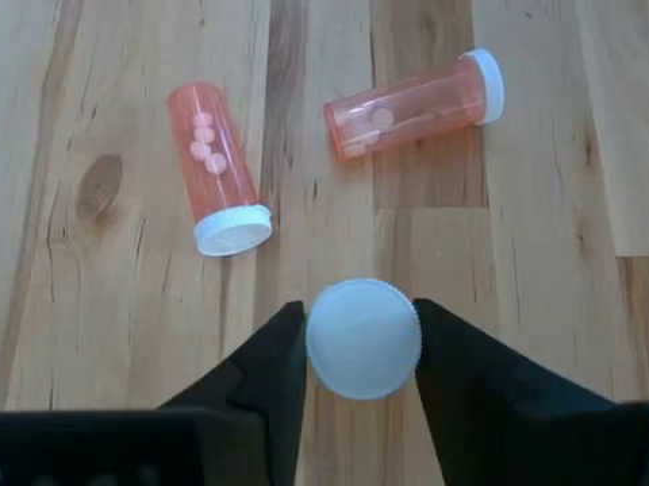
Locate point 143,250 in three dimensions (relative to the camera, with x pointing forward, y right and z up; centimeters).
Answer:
(16.6, -6.9, -0.3)

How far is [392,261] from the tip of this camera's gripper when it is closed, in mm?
55

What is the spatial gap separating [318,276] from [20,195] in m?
0.125

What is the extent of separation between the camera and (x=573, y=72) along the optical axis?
17.8 cm

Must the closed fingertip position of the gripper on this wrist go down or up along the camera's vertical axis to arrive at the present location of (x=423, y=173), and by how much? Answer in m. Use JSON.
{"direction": "up", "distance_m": 0.045}

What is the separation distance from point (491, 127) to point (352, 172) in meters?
0.058

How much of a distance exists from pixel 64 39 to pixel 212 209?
0.119m

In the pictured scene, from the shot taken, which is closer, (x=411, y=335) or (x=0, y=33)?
(x=411, y=335)

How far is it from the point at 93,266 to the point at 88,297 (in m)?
0.012

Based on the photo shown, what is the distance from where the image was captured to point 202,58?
18.7 cm

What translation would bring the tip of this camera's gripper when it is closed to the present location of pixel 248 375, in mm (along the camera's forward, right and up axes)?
(-42, -22, -2)

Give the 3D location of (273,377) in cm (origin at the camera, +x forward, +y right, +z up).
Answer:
(6.7, -0.8, -2.1)

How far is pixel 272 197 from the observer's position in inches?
6.66

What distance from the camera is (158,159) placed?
17.5 centimetres

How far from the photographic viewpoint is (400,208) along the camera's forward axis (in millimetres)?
166

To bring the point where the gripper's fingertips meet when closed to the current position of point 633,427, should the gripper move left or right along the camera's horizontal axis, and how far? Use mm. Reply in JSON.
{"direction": "right", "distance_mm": 18}

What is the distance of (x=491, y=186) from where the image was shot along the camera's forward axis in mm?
167

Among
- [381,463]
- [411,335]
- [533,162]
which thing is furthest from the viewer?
[533,162]

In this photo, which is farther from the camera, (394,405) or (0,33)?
(0,33)

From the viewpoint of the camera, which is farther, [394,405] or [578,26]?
[578,26]

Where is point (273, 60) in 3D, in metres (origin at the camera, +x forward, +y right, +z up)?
(0.185, -0.022, 0.078)

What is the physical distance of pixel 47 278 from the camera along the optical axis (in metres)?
0.164

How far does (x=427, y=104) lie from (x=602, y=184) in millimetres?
73

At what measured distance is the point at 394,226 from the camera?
16.4 cm

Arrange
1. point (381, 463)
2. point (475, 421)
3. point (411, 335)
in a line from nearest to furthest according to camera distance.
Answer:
point (475, 421) → point (411, 335) → point (381, 463)

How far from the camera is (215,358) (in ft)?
0.507

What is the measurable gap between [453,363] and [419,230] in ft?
0.300
